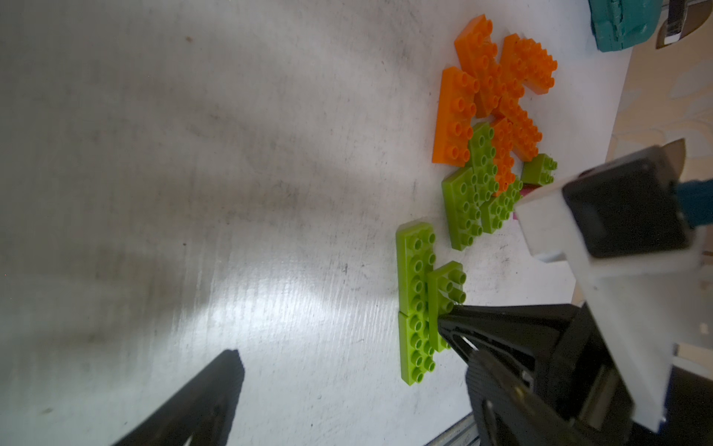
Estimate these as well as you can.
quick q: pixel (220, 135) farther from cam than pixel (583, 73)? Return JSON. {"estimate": false}
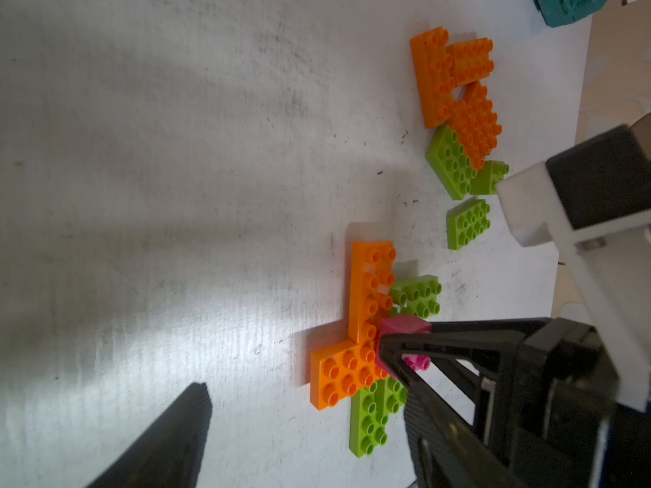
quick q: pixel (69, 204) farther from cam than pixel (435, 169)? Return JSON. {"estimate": false}
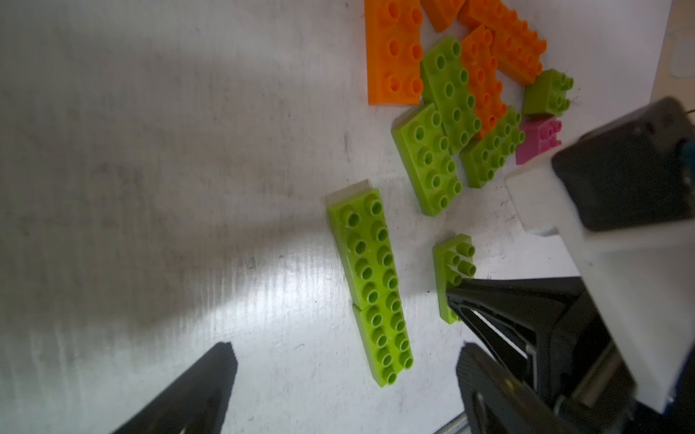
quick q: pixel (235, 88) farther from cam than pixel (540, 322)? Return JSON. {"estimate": false}
